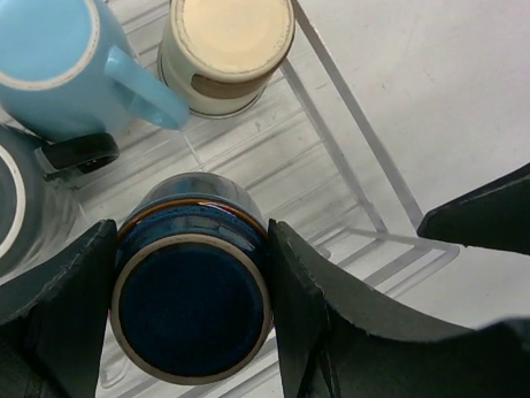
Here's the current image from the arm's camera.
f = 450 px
Prompt: Is the small dark blue cup at (191, 313) more than 11 centimetres wide, edge to edge?
A. No
B. Yes
Response: A

Prompt: What would the small dark blue cup at (191, 313) measure tip to tip?
A. 7 centimetres
B. 16 centimetres
C. 5 centimetres
D. 11 centimetres
Response: A

